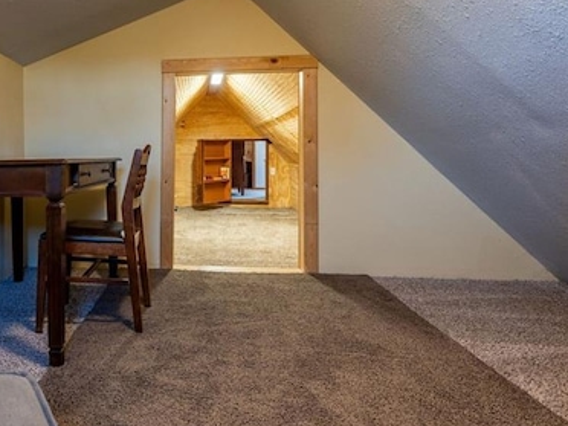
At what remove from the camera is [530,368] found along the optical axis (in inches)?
62.5

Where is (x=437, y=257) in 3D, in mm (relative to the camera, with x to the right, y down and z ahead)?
(959, 267, 2710)

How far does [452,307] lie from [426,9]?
4.84 ft

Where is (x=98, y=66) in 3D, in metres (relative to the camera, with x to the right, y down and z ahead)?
(-1.31, -1.04, 2.37)

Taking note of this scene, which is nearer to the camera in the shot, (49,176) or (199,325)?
(49,176)

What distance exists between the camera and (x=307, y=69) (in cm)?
254

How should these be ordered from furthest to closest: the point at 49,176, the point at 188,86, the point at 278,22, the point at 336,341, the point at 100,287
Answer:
the point at 188,86 → the point at 278,22 → the point at 100,287 → the point at 336,341 → the point at 49,176

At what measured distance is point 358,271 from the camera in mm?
2680

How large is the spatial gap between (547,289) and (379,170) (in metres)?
1.16

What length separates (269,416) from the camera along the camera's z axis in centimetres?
116

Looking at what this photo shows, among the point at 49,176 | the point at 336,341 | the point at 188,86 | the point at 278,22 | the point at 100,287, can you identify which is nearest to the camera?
the point at 49,176

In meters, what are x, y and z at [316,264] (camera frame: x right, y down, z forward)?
(0.19, 0.33, 2.65)

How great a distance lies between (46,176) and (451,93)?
67.3 inches

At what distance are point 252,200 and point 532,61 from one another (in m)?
7.11

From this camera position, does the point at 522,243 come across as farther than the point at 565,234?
Yes

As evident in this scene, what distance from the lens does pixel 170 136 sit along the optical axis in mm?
2468

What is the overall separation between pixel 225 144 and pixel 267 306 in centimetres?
613

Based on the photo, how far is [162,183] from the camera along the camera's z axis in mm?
2508

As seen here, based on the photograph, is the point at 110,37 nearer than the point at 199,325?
No

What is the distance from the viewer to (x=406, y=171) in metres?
2.65

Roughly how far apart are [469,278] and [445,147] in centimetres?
95

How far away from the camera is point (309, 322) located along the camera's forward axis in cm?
185

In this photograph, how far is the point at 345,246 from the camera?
2670mm
